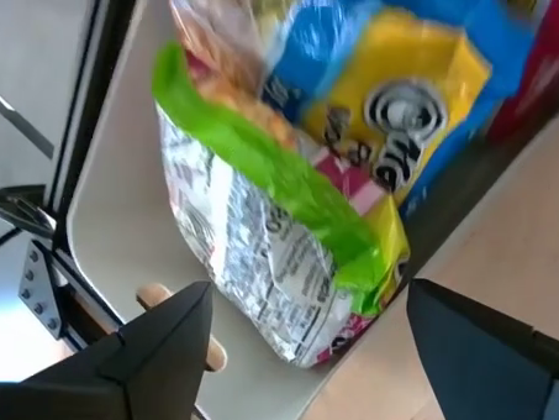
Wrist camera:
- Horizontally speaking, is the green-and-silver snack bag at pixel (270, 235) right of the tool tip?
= no
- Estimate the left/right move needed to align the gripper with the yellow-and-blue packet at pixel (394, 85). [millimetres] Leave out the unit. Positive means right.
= +22
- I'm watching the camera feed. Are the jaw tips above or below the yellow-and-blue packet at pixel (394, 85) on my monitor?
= below
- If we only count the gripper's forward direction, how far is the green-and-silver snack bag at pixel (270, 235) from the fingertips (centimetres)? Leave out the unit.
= 1.8
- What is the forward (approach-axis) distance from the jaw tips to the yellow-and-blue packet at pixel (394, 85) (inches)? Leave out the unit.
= 0.6
